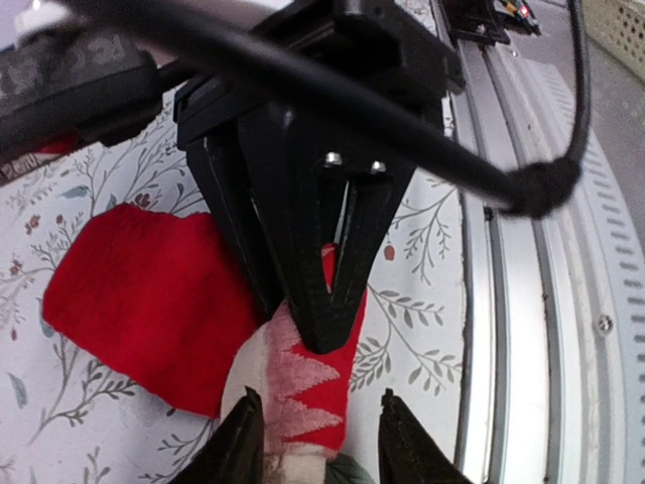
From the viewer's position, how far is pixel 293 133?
0.08 metres

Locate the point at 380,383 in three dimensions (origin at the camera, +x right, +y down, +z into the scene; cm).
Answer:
(2.4, 5.9, 12.8)

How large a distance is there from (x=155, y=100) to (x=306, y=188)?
0.145ft

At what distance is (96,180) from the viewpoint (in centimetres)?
20.2

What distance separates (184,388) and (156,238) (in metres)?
0.07

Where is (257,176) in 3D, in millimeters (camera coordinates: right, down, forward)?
(-17, -16, 91)

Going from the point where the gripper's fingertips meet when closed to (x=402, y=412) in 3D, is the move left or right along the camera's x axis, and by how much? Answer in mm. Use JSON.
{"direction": "right", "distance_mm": 21}

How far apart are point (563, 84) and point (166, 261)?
1.186 feet

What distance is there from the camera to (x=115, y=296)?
0.461 ft

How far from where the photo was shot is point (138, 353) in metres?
0.12

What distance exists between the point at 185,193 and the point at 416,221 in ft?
0.43

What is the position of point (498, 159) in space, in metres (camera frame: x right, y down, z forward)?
(0.114, -0.049, 0.195)

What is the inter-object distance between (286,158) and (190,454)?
0.12 meters

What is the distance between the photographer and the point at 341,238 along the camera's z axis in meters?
0.12

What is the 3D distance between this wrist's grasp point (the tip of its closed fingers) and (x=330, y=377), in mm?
12

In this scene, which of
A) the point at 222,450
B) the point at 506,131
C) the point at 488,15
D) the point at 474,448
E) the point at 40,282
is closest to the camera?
the point at 222,450

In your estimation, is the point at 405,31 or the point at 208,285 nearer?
the point at 405,31

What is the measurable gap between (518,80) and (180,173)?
0.29 meters

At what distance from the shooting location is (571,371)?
4.75 inches

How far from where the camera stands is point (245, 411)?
8.2 cm

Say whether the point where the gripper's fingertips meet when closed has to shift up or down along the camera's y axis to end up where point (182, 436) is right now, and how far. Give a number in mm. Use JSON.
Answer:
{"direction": "down", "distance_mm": 30}

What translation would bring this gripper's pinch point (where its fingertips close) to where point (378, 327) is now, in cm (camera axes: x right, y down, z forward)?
(2.5, -1.3, 4.8)

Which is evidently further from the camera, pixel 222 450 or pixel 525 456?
pixel 525 456

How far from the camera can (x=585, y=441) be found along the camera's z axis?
101 mm

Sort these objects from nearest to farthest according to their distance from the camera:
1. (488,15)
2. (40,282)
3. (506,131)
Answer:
(40,282), (506,131), (488,15)

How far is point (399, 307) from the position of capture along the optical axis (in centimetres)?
14.6

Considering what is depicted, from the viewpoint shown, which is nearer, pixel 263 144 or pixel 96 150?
pixel 263 144
